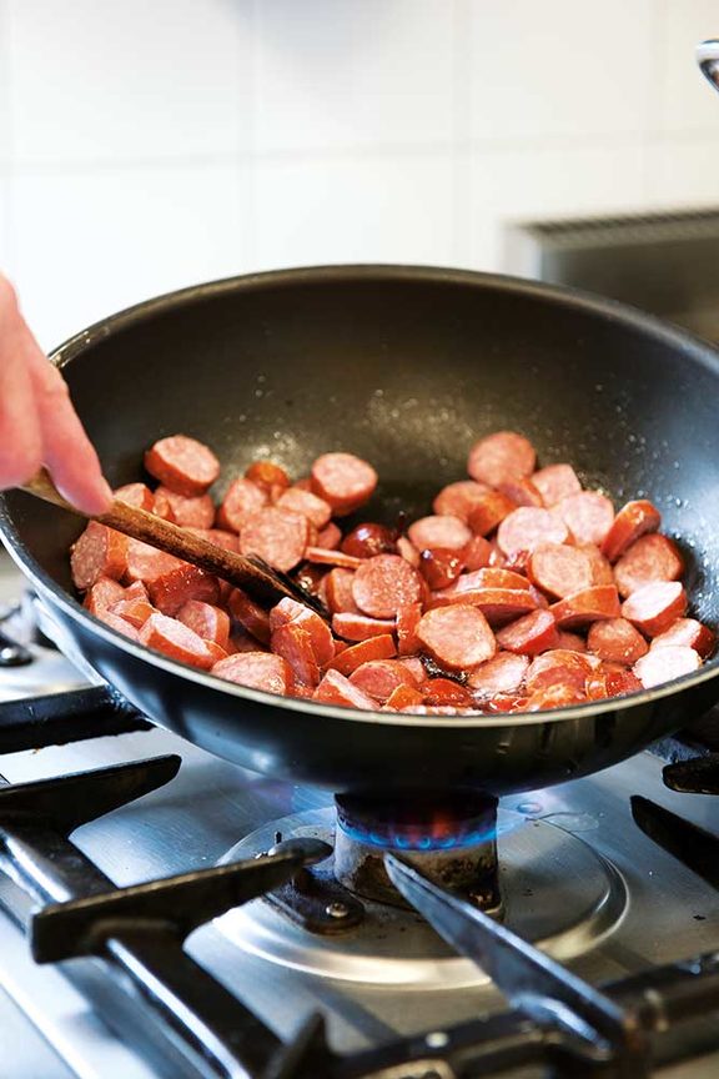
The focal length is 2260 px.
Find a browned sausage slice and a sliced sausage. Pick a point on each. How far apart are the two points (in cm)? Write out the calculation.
Browned sausage slice: at (457, 637), depth ≈ 88.2 cm
Sliced sausage: at (491, 602), depth ≈ 89.1 cm
Difference across the image ≈ 1.9 cm
Depth difference = 89.1 − 88.2 = 0.9 cm
Distance = √(difference across the image² + depth difference²) = √(1.9² + 0.9²) = 2.1 cm
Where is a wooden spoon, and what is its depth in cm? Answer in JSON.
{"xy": [189, 548], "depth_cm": 84.6}
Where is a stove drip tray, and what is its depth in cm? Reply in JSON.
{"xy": [400, 939], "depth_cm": 75.5}
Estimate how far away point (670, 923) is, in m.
0.772
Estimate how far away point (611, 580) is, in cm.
93.1
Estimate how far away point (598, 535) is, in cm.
94.6
